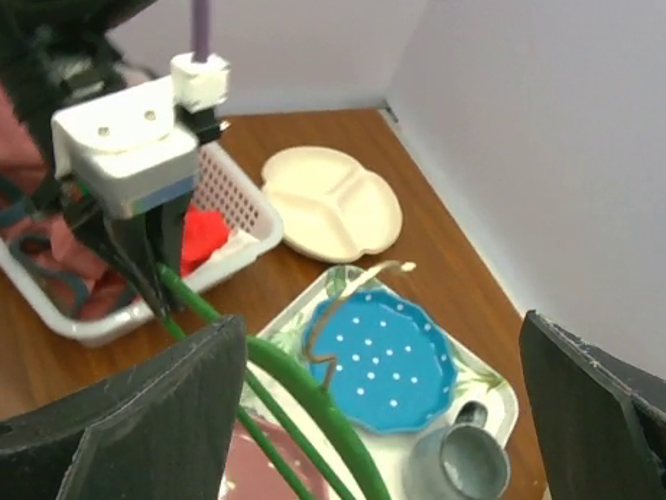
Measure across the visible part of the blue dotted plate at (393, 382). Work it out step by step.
Physical size ≈ 17.7 cm
Opposite edges: (338, 310), (434, 419)
Apparent size = √((434 − 338)² + (419 − 310)²) = 145 px
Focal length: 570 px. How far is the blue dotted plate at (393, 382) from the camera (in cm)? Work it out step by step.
Depth = focal length × physical size ÷ apparent size = 570 × 17.7 ÷ 145 = 69.6 cm
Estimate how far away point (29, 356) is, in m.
0.558
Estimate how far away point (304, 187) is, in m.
0.811
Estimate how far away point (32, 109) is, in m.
0.283
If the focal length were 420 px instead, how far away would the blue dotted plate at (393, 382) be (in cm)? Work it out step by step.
Depth = focal length × physical size ÷ apparent size = 420 × 17.7 ÷ 145 = 51.3 cm
